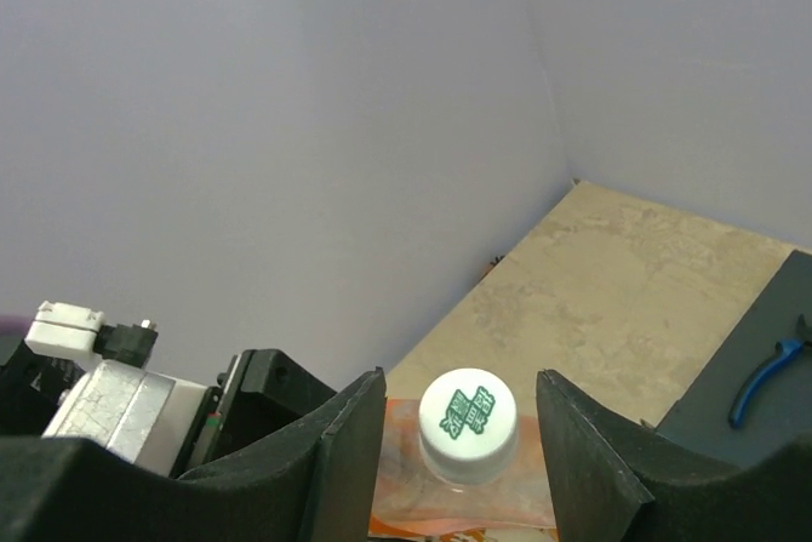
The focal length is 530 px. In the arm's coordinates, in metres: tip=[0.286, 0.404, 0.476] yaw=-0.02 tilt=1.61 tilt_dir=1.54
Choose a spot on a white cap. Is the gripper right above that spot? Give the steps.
White cap: at (468, 403)
Going straight down, the gripper lands at: (476, 412)
Gap right in the picture ≈ -0.003 m
Gap up in the picture ≈ 0.003 m
Picture right, in the arm's axes = (cos(yaw), sin(yaw)) = (cos(-0.02), sin(-0.02)) = (1.000, -0.020)
Picture up, in the arm's axes = (-sin(yaw), cos(yaw)) = (0.020, 1.000)
Move = gap right × picture right + gap up × picture up = -0.003 × (1.000, -0.020) + 0.003 × (0.020, 1.000) = (-0.003, 0.003) m
Goal = tip + move = (0.286, 0.404) + (-0.003, 0.003) = (0.283, 0.407) m
Length of the move = √((-0.003)² + 0.003²) = 0.004 m
Lined up (within 0.02 m)? 0.004 < 0.02, so yes
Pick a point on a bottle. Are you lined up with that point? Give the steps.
Bottle: at (461, 468)
Going straight down, the gripper lands at: (476, 412)
Gap right in the picture ≈ -0.009 m
Gap up in the picture ≈ -0.011 m
Picture right, in the arm's axes = (cos(yaw), sin(yaw)) = (cos(-0.02), sin(-0.02)) = (1.000, -0.020)
Picture up, in the arm's axes = (-sin(yaw), cos(yaw)) = (0.020, 1.000)
Move = gap right × picture right + gap up × picture up = -0.009 × (1.000, -0.020) + (-0.011) × (0.020, 1.000) = (-0.009, -0.011) m
Goal = tip + move = (0.286, 0.404) + (-0.009, -0.011) = (0.277, 0.393) m
Length of the move = √((-0.009)² + (-0.011)²) = 0.014 m
Lined up (within 0.02 m)? 0.014 < 0.02, so yes
